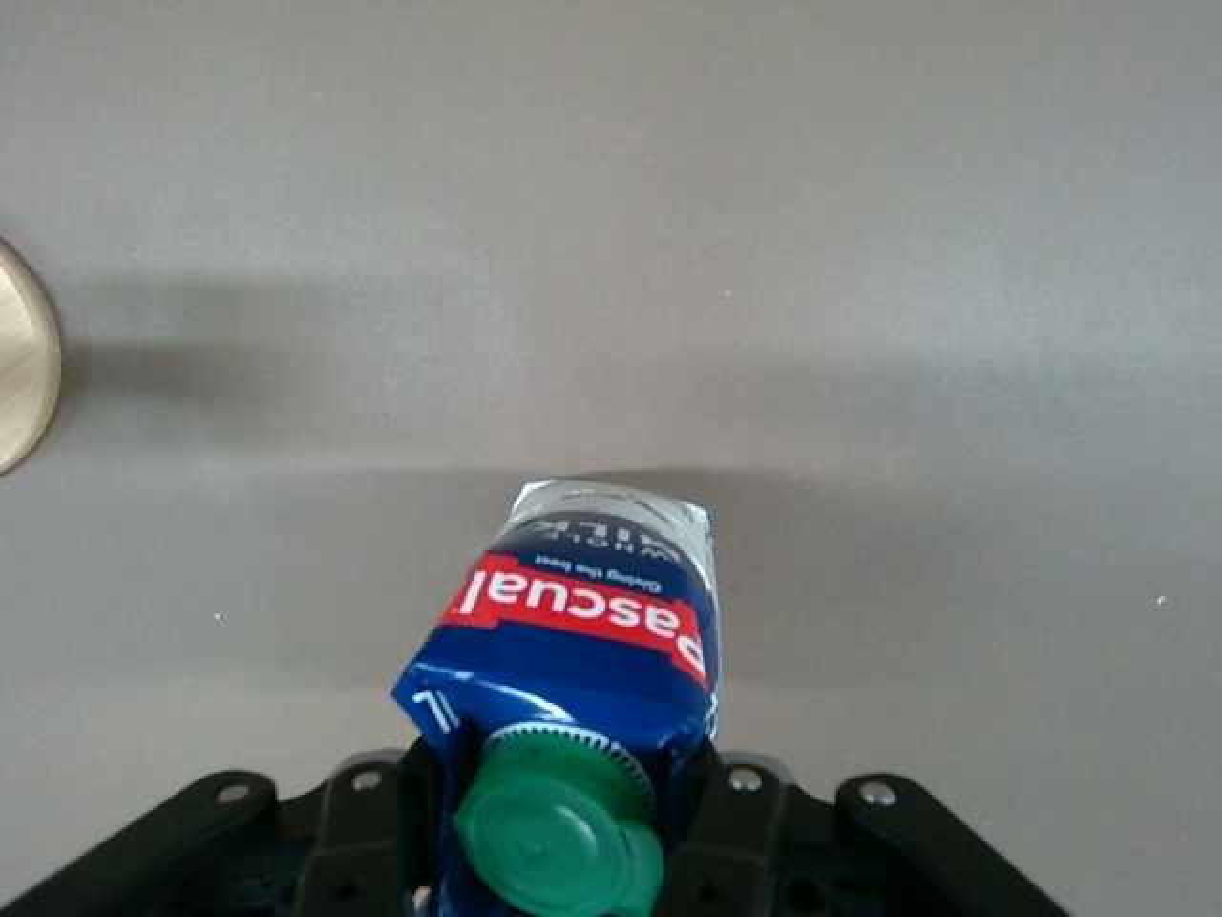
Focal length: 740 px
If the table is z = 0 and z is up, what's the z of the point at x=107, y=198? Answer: It's 0 mm up.
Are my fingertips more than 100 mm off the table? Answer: Yes
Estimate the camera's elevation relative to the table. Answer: It's 332 mm up.
